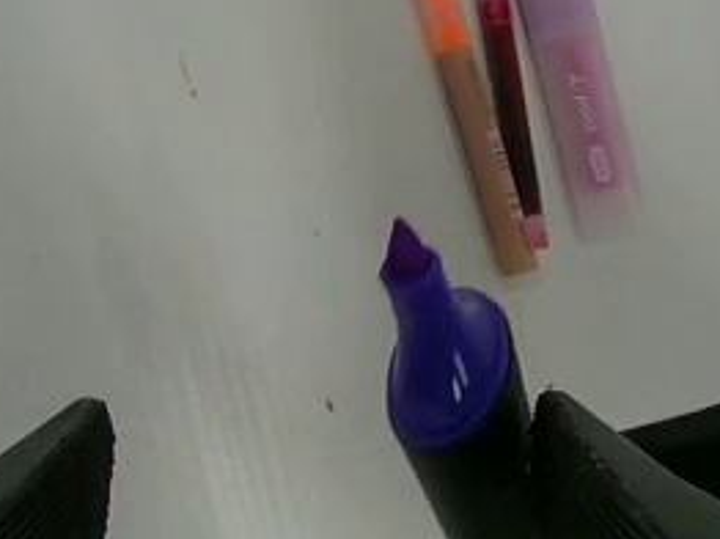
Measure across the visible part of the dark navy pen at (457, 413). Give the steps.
Physical span ~ 1.8 cm
Edges: (390, 425), (525, 403)
Span in the image = sqrt((525 - 390)**2 + (425 - 403)**2) = 137 px
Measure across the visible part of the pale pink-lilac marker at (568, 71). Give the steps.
Physical span ~ 2.3 cm
Edges: (541, 79), (607, 62)
Span in the image = sqrt((607 - 541)**2 + (79 - 62)**2) = 68 px
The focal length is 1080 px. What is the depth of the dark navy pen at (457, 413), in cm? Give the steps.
Depth = focal length * physical span / span in the image = 1080 * 1.8 / 137 = 14.2 cm
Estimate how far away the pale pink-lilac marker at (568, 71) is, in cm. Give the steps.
Depth = focal length * physical span / span in the image = 1080 * 2.3 / 68 = 36.5 cm
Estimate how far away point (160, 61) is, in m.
0.282
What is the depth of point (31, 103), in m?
0.257
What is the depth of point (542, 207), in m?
0.359
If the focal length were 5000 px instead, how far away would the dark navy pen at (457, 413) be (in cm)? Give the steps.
Depth = focal length * physical span / span in the image = 5000 * 1.8 / 137 = 65.7 cm
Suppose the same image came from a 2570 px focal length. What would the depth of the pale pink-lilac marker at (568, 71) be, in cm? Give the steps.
Depth = focal length * physical span / span in the image = 2570 * 2.3 / 68 = 86.9 cm
